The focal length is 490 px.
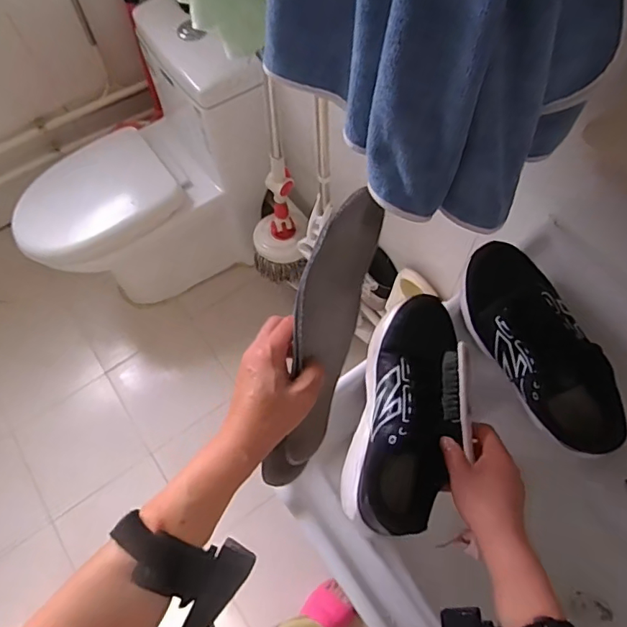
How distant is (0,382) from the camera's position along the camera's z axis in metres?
1.68

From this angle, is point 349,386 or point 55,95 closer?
point 349,386

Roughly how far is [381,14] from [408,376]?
1.138 ft

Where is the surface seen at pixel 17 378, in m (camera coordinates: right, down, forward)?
(-1.002, 0.221, 1.680)

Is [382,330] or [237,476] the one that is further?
[382,330]

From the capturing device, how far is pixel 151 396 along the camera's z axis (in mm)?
1626

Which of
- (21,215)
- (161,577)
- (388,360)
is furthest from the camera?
(21,215)

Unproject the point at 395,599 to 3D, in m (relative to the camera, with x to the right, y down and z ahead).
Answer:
(0.090, 0.315, 0.537)

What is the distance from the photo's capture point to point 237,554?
380 millimetres

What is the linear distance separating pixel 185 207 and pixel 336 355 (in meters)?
1.01

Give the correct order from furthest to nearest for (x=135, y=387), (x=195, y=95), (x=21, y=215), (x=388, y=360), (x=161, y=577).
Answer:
(x=135, y=387) > (x=21, y=215) > (x=195, y=95) > (x=388, y=360) > (x=161, y=577)

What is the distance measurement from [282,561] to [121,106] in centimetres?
162.3

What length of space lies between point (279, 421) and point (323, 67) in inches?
11.81

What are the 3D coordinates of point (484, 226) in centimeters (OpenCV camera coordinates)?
(14.4, -7.3, 40.8)

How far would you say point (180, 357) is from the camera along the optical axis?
1769 mm

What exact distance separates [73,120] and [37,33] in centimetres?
26.8

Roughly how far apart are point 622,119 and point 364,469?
48.0 cm

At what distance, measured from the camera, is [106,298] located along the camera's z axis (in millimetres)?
1746

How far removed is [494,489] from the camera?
44.6 centimetres

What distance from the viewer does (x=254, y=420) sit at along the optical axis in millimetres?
386

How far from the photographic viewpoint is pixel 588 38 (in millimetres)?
319

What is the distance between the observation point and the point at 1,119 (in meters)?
1.65

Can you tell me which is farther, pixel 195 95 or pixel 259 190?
pixel 259 190
